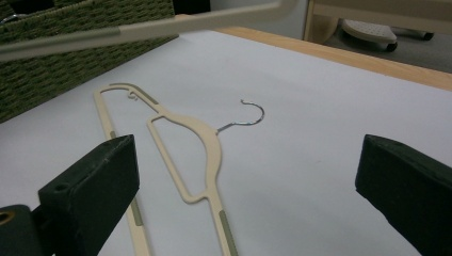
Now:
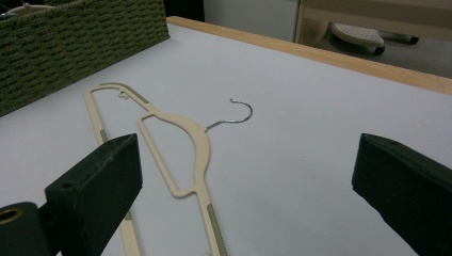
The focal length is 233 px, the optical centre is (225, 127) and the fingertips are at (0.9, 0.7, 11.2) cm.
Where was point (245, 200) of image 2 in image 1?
[258, 205]
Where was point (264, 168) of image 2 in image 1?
[277, 172]
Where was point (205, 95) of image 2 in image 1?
[215, 96]
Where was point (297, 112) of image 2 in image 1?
[310, 114]
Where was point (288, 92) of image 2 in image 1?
[300, 93]
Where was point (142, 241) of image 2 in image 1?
[153, 248]
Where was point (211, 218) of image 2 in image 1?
[224, 226]
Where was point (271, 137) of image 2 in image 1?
[283, 139]
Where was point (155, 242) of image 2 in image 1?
[166, 250]
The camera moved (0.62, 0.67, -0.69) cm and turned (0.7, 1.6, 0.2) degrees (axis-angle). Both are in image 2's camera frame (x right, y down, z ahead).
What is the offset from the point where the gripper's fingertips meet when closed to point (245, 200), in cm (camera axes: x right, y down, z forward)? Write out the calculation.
Match in image 1: (258, 205)
Lens distortion: small
Corrected for the turn = (258, 205) rotated by (-0.7, -1.6, -0.2) degrees = (252, 208)
Disparity in y = 208 - 200 = 8 px, too small to triangulate
Depth by eye: about 23.1 cm
Right of the camera = (x - centre x) * depth / focal length = (245 - 225) * 23.1 / 233 = 2.0 cm
Down from the camera = (y - centre y) * depth / focal length = (200 - 127) * 23.1 / 233 = 7.2 cm
From the fingertips = (right, down, depth) - fingertips = (2.0, 7.2, 23.1) - (0.9, 0.7, 11.2) = (1.1, 6.5, 11.9) cm
If I closed now, would that point be between the fingertips? no
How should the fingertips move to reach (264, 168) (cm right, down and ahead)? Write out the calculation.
Match in image 1: (277, 172)
Lens distortion: small
Corrected for the turn = (277, 172) rotated by (-0.7, -1.6, -0.2) degrees = (270, 175)
Disparity in y = 175 - 168 = 7 px, too small to triangulate
Depth by eye: about 25.8 cm
Right of the camera = (x - centre x) * depth / focal length = (264 - 225) * 25.8 / 233 = 4.3 cm
Down from the camera = (y - centre y) * depth / focal length = (168 - 127) * 25.8 / 233 = 4.5 cm
From the fingertips = (right, down, depth) - fingertips = (4.3, 4.5, 25.8) - (0.9, 0.7, 11.2) = (3.4, 3.8, 14.6) cm
If I closed now, would that point be between the fingertips? no
